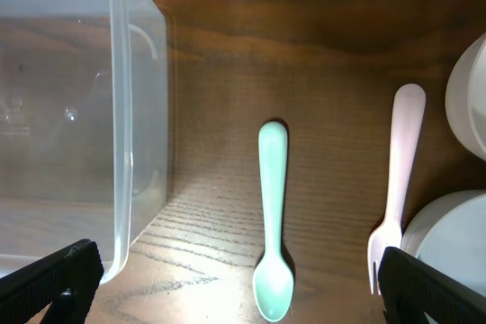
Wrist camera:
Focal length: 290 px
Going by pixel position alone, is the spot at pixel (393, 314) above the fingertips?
No
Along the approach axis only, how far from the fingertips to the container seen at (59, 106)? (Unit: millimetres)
174mm
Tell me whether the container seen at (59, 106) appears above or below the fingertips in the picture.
Above
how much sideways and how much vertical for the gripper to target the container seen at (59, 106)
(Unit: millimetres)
Left 153mm, up 10mm
